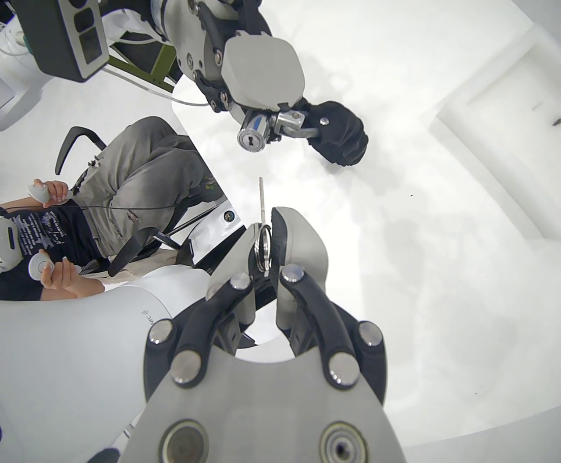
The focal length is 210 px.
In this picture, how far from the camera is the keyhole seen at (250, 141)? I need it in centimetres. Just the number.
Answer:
13.3
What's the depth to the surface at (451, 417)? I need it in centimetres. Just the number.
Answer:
36.1
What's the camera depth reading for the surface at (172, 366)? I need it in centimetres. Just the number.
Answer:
5.7
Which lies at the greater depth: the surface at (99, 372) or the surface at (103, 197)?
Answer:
surface at (103, 197)
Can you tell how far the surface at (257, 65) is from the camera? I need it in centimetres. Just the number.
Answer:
12.2
